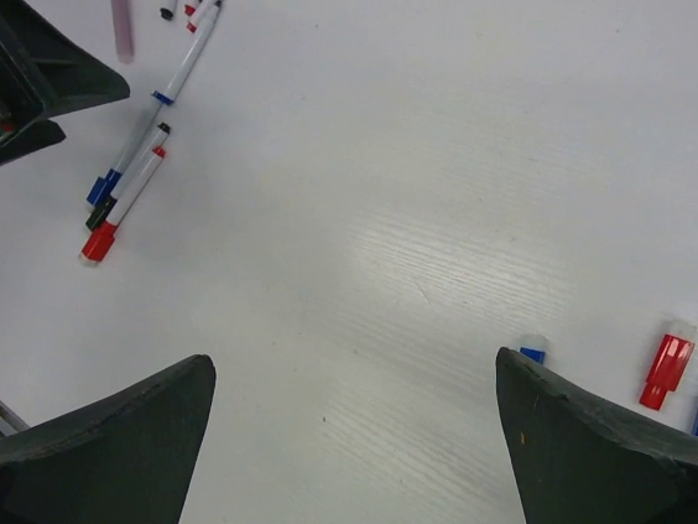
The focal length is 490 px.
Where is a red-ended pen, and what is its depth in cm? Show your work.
Pixel: (677, 346)
Endpoints: (651, 408), (686, 324)
Apparent size = sqrt((686 - 651)**2 + (408 - 324)**2) = 91 px
True size ~ 4.2 cm
Depth = focal length * true size / apparent size = 490 * 4.2 / 91 = 22.6 cm
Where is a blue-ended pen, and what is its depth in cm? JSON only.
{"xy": [160, 99], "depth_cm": 37.8}
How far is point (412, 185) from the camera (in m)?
0.285
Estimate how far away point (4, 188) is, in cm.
46.1
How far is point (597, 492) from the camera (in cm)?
8.2
